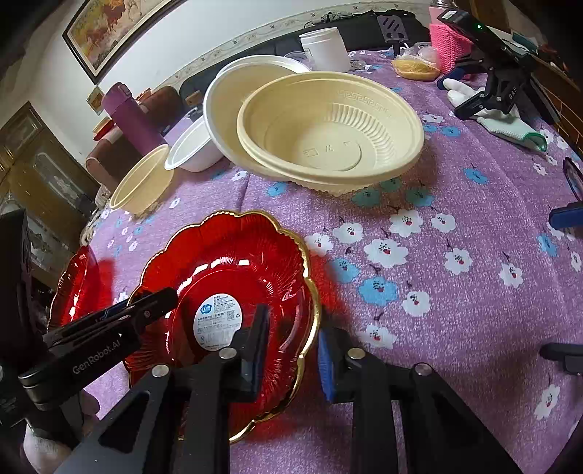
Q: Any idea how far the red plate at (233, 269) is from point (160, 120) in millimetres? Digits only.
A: 1775
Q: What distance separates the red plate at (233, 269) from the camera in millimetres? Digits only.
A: 168
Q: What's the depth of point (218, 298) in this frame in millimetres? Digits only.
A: 161
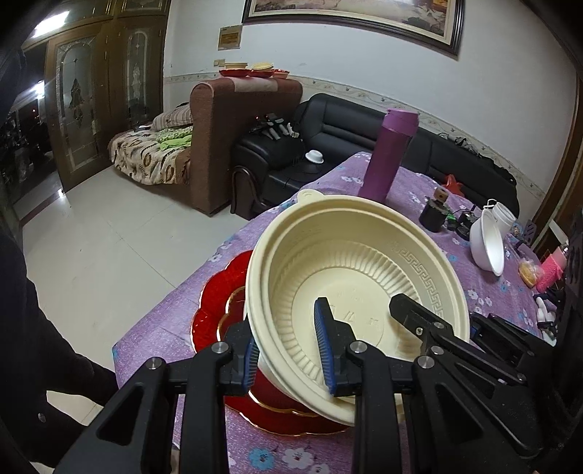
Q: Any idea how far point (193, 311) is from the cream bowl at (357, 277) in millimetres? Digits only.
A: 176
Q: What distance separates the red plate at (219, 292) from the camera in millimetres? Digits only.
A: 211
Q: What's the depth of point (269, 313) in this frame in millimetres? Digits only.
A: 94
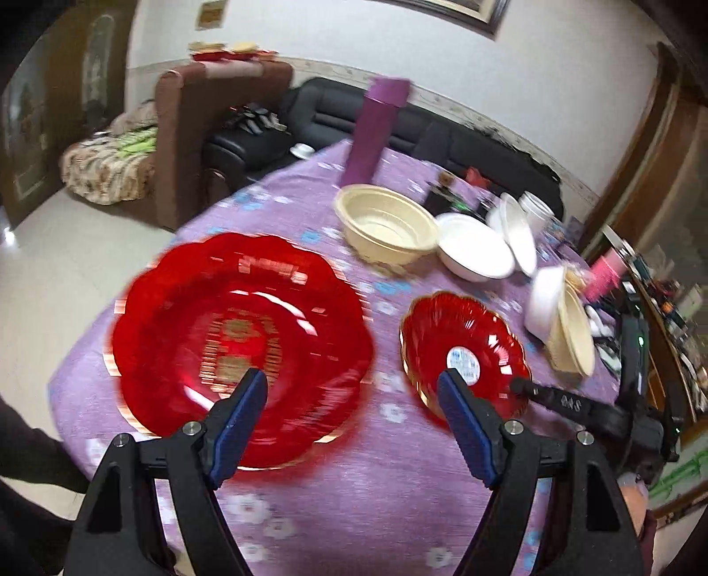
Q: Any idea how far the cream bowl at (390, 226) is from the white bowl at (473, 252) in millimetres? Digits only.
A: 143
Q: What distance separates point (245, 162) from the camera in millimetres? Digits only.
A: 1094
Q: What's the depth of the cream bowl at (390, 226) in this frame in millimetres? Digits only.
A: 406
